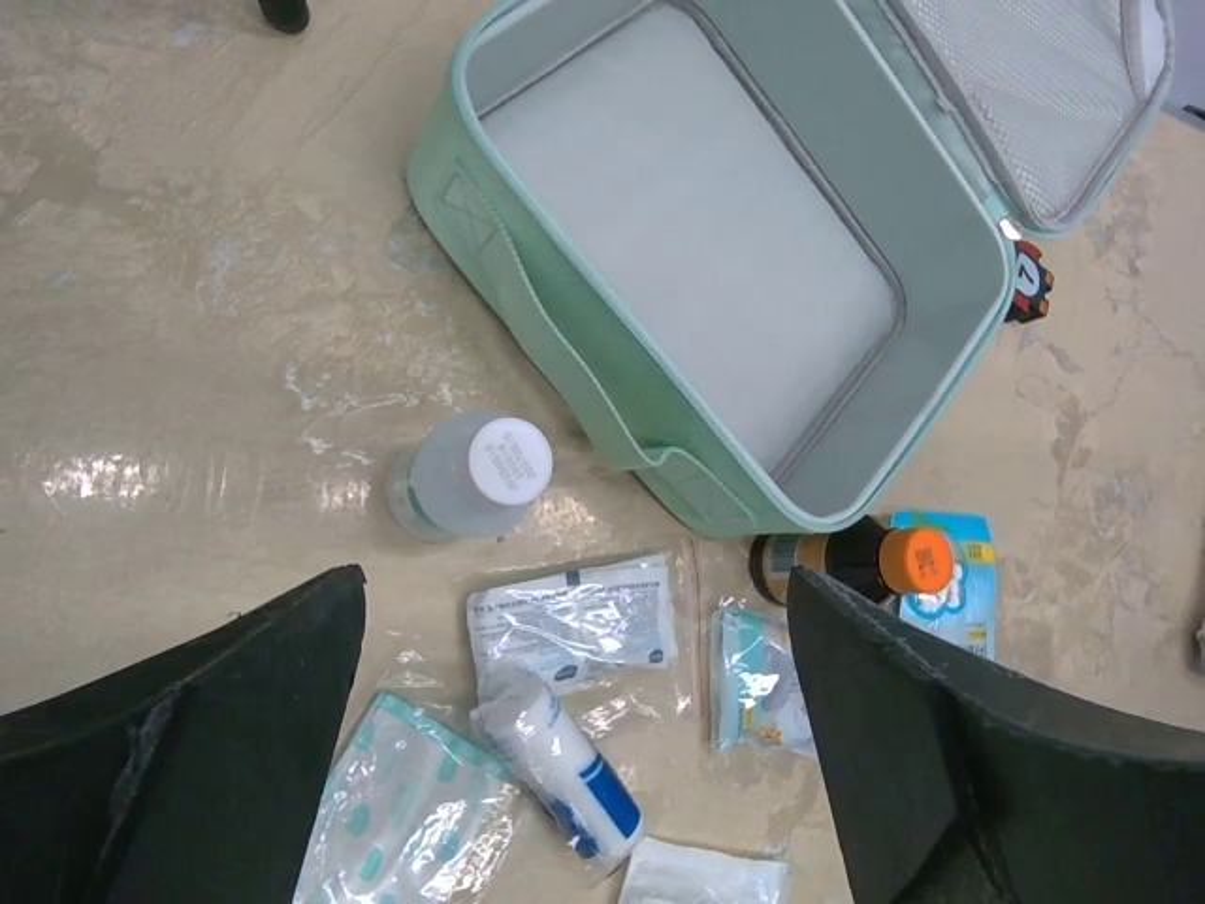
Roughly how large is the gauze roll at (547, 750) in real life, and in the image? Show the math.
Actual size ≈ 9.2 cm
Edges: (490, 682), (630, 850)
Apparent size = √((630 - 490)² + (850 - 682)²) = 219 px
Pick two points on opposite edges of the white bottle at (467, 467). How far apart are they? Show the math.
Actual size ≈ 4.3 cm
Edges: (462, 416), (475, 535)
Apparent size = √((475 - 462)² + (535 - 416)²) = 120 px
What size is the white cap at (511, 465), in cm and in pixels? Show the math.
Actual size ≈ 2.8 cm
Edges: (511, 419), (511, 505)
Apparent size = 505 - 419 = 86 px
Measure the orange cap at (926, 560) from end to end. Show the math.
Actual size ≈ 3.3 cm
Edges: (880, 560), (953, 560)
Apparent size = 953 - 880 = 73 px
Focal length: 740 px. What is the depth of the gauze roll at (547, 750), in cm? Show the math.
Depth = focal length · actual size / apparent size = 740 · 9.2 / 219 = 31.1 cm
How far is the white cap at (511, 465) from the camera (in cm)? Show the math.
Depth = focal length · actual size / apparent size = 740 · 2.8 / 86 = 24.1 cm
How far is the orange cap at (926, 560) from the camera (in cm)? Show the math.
Depth = focal length · actual size / apparent size = 740 · 3.3 / 73 = 33.5 cm
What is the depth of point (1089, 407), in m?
0.54
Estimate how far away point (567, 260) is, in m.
0.27
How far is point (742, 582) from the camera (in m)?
0.38
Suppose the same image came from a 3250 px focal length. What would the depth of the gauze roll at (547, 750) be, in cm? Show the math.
Depth = focal length · actual size / apparent size = 3250 · 9.2 / 219 = 136.5 cm
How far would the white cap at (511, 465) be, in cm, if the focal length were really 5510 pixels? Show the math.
Depth = focal length · actual size / apparent size = 5510 · 2.8 / 86 = 179.4 cm
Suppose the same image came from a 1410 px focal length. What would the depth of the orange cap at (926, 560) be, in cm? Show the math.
Depth = focal length · actual size / apparent size = 1410 · 3.3 / 73 = 63.7 cm
